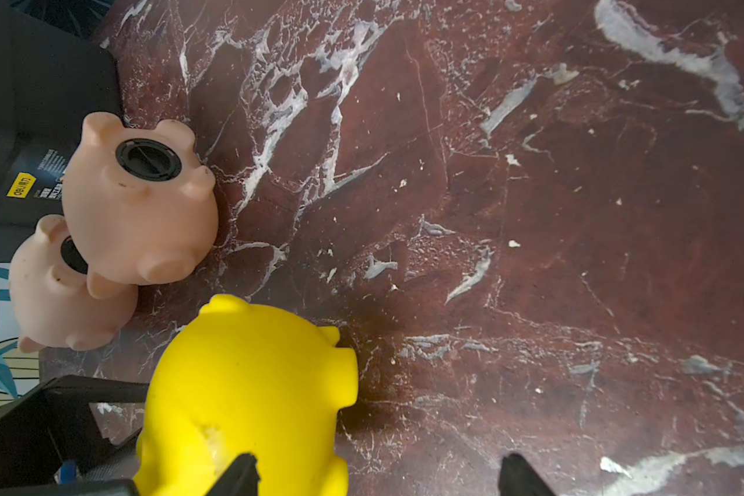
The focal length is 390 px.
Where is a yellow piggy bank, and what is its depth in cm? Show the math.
Location: (254, 380)
Opposite edges: (145, 415), (345, 462)
Size in pixels = sqrt((345 - 145)**2 + (462 - 415)**2) = 205 px
Actual size ~ 10.0 cm
Distance from the camera = focal length * actual size / size in pixels = 390 * 10.0 / 205 = 19.0 cm
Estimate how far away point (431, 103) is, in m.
0.23
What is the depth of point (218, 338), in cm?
18.7
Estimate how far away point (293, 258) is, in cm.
29.4
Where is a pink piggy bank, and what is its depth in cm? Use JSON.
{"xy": [60, 317], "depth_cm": 35.5}
